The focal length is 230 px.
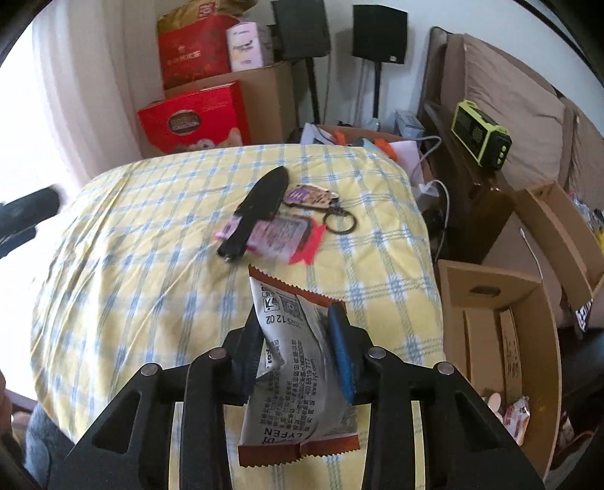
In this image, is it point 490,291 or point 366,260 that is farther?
point 490,291

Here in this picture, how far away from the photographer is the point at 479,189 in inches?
10.99

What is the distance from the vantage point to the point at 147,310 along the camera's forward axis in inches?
5.88

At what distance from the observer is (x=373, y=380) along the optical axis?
6.5 centimetres

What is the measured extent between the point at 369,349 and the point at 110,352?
0.182m

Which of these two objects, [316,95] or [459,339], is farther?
[316,95]

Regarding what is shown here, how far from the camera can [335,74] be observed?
749 millimetres

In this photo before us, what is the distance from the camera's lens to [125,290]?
0.162m

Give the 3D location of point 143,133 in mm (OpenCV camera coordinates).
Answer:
(-478, -363, 542)

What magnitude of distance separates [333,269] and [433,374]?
0.111 metres

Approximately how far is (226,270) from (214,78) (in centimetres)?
62.6

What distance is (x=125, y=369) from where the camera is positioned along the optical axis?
0.116m

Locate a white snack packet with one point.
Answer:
(291,362)

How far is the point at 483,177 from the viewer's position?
0.279 m

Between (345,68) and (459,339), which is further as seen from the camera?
(345,68)

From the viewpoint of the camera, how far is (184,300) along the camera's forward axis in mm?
156

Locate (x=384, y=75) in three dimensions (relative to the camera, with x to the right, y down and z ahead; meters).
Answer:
(0.365, -0.723, 0.707)

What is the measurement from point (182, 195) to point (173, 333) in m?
0.170
